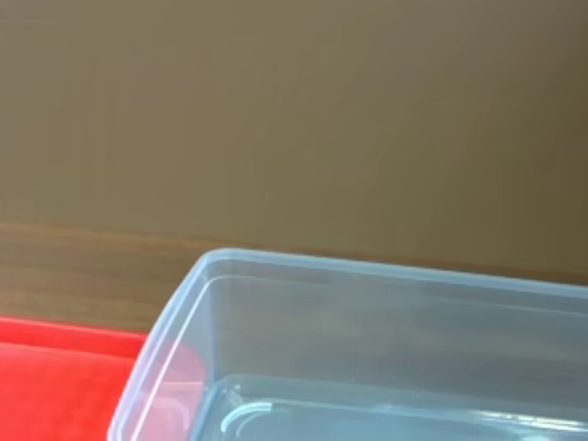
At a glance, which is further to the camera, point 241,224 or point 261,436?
point 241,224

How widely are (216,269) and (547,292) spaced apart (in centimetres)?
19.5

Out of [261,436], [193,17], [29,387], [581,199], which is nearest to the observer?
[261,436]

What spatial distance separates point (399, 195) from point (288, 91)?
14.8cm

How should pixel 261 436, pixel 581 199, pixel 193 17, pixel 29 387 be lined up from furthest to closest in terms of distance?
pixel 581 199 → pixel 193 17 → pixel 29 387 → pixel 261 436

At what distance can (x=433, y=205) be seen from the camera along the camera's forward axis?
61.0 cm

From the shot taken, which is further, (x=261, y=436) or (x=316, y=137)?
(x=316, y=137)

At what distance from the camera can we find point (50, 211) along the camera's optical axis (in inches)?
24.91

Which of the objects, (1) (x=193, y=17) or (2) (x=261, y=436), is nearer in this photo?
(2) (x=261, y=436)

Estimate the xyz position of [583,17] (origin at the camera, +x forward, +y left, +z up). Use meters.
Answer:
(0.543, -0.255, 0.177)

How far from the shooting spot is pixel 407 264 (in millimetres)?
634

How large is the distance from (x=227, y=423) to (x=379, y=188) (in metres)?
0.311

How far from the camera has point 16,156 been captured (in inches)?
24.17

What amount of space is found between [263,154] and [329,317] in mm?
266

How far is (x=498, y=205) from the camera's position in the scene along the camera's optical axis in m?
0.607

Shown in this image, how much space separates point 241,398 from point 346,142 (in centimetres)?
29.1

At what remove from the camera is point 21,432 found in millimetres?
351

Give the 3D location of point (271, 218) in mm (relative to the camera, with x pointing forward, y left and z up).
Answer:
(624, 22, 1)

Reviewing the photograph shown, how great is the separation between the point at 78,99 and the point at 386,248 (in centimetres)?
33.3

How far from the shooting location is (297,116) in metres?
0.586

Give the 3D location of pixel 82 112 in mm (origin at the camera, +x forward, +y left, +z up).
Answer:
(595, 200, 101)

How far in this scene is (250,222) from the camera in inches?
24.65

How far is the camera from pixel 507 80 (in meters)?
0.565
